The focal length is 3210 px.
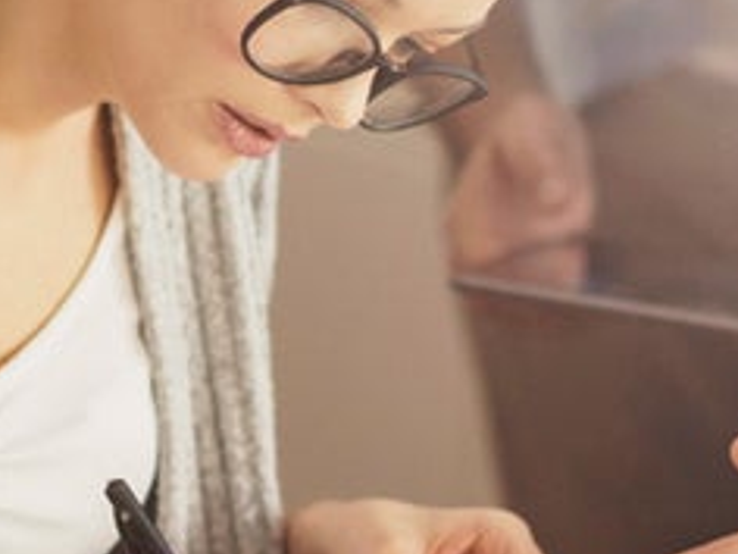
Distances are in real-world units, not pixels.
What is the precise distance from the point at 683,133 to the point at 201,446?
604 mm

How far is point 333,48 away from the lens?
125 cm

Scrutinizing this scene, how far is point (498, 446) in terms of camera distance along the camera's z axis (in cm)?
233

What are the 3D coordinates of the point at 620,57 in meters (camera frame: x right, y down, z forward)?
(0.16, -0.14, 2.08)

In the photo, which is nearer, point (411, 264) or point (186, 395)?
point (186, 395)

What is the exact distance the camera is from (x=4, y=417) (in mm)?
1433

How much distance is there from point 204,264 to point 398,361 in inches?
29.4

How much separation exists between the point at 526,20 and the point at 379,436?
397mm

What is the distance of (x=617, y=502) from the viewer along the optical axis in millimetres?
2191

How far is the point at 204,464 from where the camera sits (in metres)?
1.55

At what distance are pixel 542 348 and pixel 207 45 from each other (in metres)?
0.97

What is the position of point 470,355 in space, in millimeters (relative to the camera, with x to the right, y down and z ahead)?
(71, 55, 2276)

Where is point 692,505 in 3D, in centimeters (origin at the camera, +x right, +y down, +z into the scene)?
(21, 15, 213)

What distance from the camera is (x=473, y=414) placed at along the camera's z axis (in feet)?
7.72

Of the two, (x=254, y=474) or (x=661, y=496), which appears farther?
(x=661, y=496)

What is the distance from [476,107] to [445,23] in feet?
2.62

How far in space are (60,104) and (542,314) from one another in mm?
760

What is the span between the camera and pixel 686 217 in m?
2.04

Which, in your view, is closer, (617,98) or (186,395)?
(186,395)

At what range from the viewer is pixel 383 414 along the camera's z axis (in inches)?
91.6

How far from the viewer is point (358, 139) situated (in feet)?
6.96
